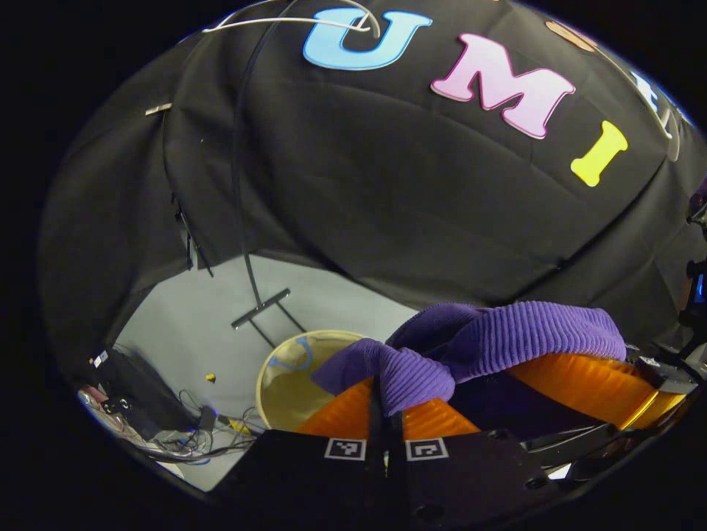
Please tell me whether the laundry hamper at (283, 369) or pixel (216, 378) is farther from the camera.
pixel (216, 378)
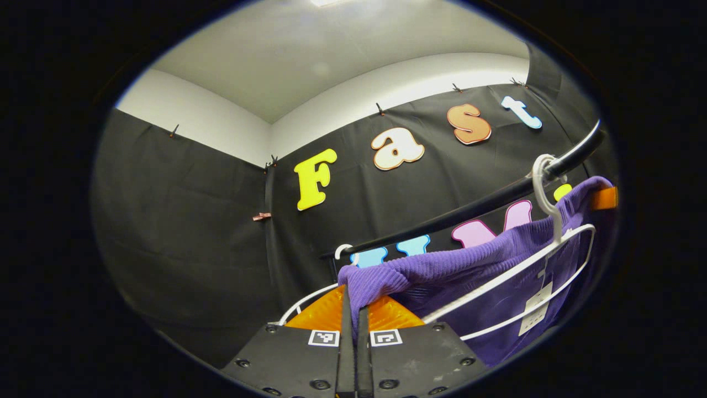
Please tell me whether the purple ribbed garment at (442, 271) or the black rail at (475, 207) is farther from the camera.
the black rail
